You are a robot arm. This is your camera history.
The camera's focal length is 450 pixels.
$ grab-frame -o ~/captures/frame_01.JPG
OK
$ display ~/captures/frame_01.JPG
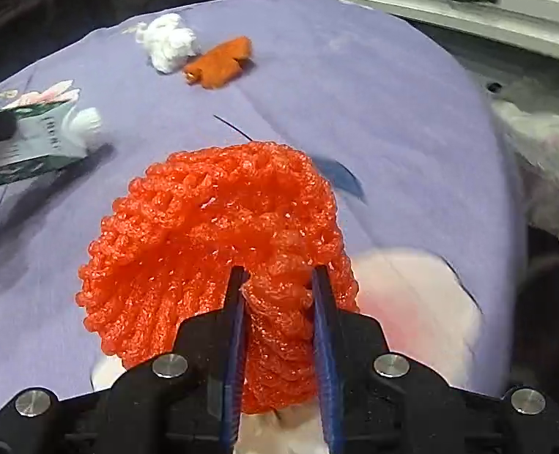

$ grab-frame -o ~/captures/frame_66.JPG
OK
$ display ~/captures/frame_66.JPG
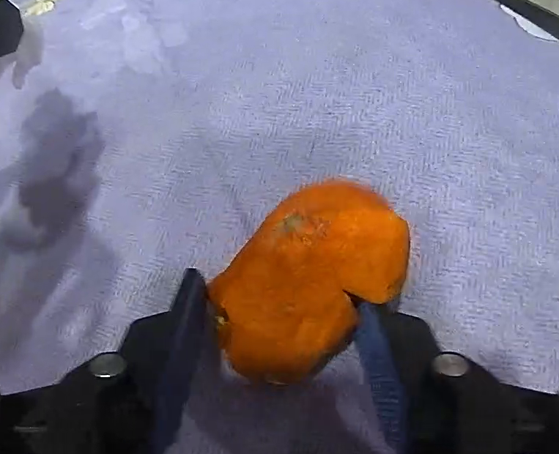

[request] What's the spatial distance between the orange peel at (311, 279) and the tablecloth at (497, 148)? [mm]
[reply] 88 millimetres
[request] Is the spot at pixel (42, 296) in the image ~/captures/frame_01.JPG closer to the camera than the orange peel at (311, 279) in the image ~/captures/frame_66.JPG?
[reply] No
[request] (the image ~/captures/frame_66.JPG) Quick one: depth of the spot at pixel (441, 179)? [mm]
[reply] 144 millimetres
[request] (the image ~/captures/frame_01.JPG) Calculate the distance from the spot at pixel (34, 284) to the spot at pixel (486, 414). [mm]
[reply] 247 millimetres
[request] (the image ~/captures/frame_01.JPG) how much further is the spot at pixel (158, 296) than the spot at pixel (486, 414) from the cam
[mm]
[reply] 62 millimetres
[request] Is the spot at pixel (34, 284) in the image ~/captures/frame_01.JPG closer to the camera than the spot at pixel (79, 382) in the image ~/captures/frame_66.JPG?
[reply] No
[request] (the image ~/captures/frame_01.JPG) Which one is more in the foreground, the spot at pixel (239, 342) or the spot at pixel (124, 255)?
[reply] The spot at pixel (239, 342)
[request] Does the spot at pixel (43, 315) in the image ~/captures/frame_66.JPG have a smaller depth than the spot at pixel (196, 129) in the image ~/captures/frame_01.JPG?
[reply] Yes
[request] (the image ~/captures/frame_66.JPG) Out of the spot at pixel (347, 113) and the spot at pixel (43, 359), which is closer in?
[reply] The spot at pixel (43, 359)
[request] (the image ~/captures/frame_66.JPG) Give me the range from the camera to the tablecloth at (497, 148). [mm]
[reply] 146 millimetres
